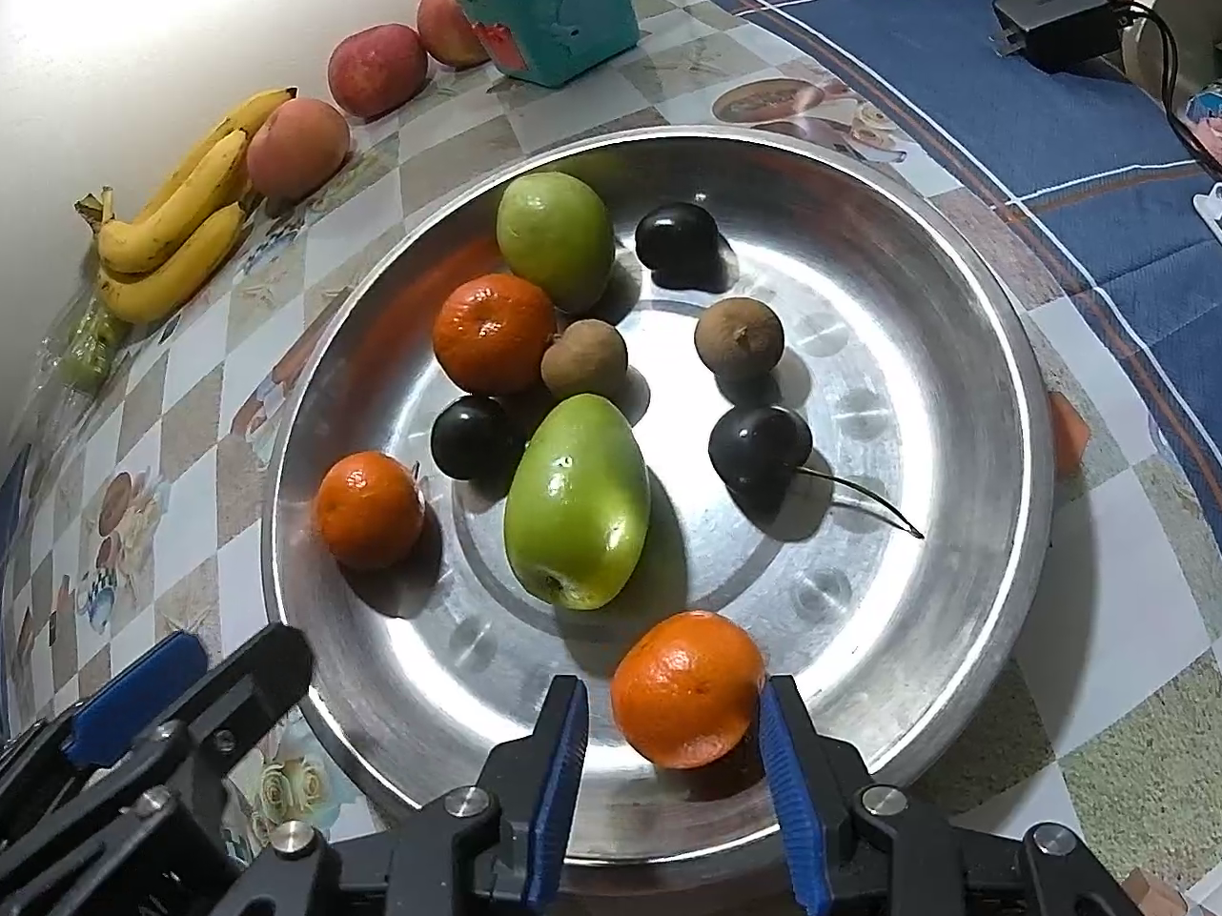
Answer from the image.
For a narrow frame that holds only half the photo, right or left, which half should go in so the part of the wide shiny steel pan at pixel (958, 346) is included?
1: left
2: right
2
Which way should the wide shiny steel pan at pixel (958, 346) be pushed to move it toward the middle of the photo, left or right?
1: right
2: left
2
